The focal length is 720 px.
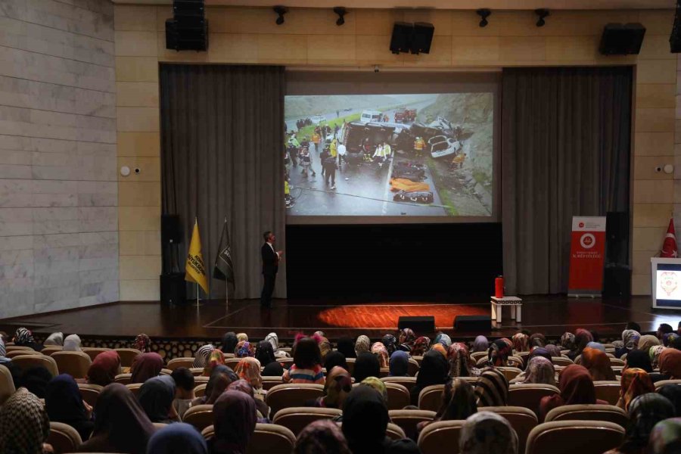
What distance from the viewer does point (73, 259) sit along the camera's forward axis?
1129 cm

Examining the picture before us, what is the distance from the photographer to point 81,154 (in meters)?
11.4

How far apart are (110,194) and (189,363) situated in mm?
6703

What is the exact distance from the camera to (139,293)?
1213 centimetres

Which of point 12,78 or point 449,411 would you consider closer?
point 449,411

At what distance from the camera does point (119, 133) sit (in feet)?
39.3

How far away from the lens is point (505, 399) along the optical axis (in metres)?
3.50

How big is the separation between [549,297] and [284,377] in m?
8.74

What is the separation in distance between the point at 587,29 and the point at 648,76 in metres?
1.32

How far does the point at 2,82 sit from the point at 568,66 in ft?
30.0

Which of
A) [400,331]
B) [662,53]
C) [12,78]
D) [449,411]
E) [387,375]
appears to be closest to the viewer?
[449,411]

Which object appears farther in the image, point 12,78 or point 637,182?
point 637,182

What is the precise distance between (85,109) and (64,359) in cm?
682

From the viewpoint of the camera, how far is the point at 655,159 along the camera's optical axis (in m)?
12.5

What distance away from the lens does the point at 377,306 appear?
38.5 feet

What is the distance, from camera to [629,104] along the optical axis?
12.8 metres

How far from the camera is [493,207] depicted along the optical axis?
42.5ft

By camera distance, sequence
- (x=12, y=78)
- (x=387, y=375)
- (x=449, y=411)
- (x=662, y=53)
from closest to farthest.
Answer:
(x=449, y=411) < (x=387, y=375) < (x=12, y=78) < (x=662, y=53)

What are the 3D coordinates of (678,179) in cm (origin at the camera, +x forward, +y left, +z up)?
(1249, -589, 82)

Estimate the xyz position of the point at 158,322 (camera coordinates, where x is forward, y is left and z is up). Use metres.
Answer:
(9.98, 2.54, -1.33)

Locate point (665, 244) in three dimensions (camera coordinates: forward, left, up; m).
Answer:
(12.21, -5.54, -0.29)

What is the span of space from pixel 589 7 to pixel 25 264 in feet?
32.6

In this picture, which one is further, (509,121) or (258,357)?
(509,121)
